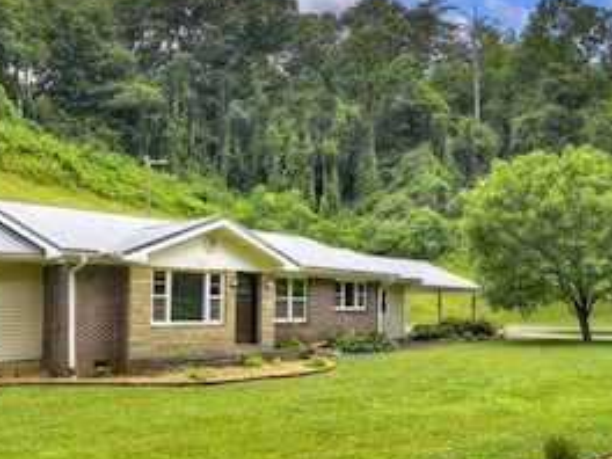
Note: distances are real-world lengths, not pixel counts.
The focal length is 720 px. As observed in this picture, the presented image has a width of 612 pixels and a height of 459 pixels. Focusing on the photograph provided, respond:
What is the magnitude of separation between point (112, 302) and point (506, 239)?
1426cm

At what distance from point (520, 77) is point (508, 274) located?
136ft

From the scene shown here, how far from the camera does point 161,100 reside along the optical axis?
52.2 m

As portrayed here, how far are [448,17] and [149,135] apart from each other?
109 feet

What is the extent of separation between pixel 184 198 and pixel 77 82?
14.0 metres

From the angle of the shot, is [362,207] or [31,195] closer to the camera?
[31,195]

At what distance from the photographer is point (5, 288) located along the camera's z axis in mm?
15012

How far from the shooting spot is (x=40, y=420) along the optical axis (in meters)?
9.84

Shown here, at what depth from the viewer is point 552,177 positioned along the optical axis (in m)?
24.7

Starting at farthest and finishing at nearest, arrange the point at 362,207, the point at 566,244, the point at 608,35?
the point at 608,35
the point at 362,207
the point at 566,244

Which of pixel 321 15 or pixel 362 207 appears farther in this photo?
pixel 321 15

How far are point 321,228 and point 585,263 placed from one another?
24582 millimetres

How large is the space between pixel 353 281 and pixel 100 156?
84.7 ft

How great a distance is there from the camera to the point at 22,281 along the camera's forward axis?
15.3 meters

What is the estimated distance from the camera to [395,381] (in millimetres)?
14250

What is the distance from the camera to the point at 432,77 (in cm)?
6545

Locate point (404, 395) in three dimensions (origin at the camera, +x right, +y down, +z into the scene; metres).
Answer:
(1.71, 2.91, 12.34)

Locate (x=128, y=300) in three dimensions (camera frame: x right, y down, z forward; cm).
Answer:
(-387, 159, 1566)

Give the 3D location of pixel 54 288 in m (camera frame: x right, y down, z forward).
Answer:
(-5.39, 1.31, 15.40)

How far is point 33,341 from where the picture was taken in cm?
1535

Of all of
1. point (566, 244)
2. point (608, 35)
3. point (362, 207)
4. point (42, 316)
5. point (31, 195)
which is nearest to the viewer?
point (42, 316)

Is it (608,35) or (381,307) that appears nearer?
(381,307)

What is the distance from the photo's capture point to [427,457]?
767cm
